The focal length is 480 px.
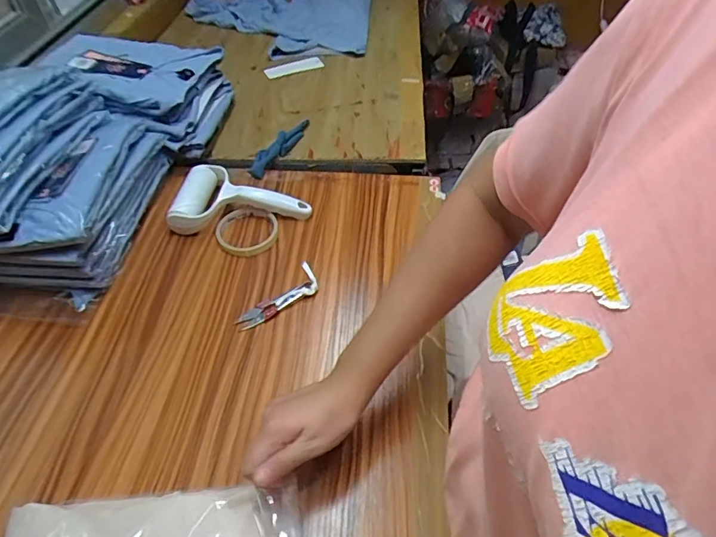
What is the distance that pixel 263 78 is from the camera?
0.99 meters

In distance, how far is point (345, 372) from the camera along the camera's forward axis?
0.43 m

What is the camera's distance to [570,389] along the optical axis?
0.19 metres

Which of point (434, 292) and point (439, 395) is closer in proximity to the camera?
point (434, 292)

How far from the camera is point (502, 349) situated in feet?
0.72

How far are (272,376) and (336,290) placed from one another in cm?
13.7

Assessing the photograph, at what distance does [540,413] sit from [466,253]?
23.4 cm

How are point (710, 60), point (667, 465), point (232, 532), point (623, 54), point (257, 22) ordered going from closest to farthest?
point (667, 465), point (710, 60), point (623, 54), point (232, 532), point (257, 22)

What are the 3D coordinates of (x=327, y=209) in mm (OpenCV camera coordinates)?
(-45, -88, 706)

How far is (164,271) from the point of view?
0.63 metres

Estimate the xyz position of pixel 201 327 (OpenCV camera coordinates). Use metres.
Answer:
(-0.188, 0.071, 0.572)

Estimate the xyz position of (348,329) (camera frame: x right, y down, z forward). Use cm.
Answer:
(-1.2, 7.3, 56.7)

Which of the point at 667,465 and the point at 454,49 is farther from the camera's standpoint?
the point at 454,49

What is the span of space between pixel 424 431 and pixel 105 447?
0.32 m

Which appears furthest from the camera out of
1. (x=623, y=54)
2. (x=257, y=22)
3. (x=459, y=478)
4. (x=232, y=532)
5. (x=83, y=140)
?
(x=257, y=22)

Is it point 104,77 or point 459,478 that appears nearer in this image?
point 459,478

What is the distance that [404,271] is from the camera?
0.43m

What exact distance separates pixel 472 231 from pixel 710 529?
11.72 inches

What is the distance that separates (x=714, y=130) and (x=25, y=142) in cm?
63.7

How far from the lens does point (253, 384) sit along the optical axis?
0.52m

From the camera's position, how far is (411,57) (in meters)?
1.06

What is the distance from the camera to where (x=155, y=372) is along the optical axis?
20.95 inches

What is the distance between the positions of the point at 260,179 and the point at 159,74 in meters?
0.23
